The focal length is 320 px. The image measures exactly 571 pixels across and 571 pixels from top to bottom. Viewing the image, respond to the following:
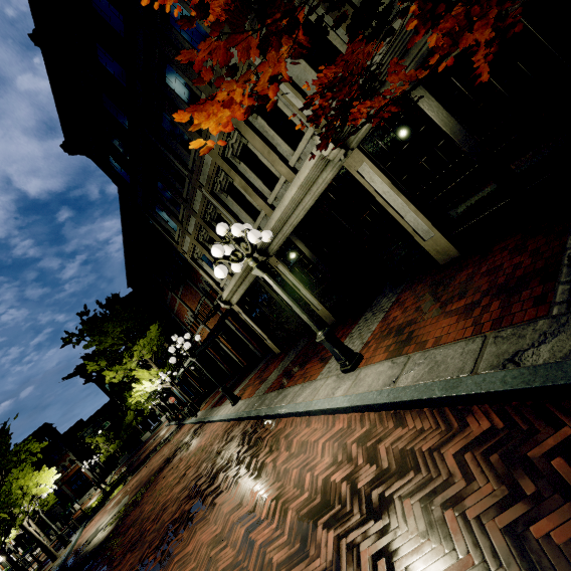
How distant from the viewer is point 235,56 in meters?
6.88

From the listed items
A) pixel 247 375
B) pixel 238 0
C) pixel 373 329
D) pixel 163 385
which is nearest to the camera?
pixel 238 0

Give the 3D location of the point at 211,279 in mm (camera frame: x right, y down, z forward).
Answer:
(-3383, -280, 14953)

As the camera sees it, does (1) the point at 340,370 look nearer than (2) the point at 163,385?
Yes

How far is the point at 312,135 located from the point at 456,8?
16.9ft

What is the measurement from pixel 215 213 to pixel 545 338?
1039cm

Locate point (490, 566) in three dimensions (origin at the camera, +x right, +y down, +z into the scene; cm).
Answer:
(126, 172, 201)

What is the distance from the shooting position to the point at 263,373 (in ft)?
45.3

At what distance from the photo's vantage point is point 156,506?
34.4ft

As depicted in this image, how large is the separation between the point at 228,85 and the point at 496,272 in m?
4.30

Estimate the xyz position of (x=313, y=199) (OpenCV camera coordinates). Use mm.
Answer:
(697, -2151, 7907)

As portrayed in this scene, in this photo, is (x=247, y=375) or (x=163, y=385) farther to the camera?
(x=163, y=385)

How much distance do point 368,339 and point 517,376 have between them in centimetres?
398

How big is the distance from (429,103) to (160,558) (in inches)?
384

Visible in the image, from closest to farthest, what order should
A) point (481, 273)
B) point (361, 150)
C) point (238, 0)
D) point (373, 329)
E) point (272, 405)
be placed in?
point (238, 0)
point (481, 273)
point (361, 150)
point (373, 329)
point (272, 405)

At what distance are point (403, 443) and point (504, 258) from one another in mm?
3164

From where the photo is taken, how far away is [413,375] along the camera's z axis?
414 cm

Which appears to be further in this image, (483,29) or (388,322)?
(388,322)

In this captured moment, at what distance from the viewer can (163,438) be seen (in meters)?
28.9

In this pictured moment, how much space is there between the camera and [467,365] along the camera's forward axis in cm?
343

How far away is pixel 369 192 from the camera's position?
689 centimetres

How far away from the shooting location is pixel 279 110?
7.16 m

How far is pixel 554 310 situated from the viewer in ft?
9.94
